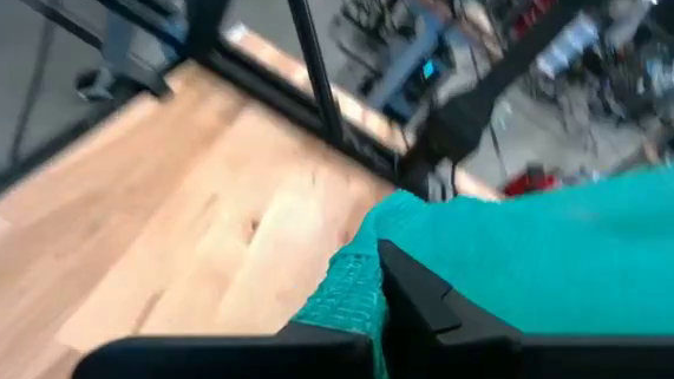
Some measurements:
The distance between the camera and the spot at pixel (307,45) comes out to 492 millimetres.
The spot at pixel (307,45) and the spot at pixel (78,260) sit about 353 millimetres from each other.
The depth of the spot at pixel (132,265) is 307 millimetres.
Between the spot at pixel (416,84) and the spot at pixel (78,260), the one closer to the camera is the spot at pixel (78,260).
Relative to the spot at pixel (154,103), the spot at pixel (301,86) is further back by 175 millimetres.
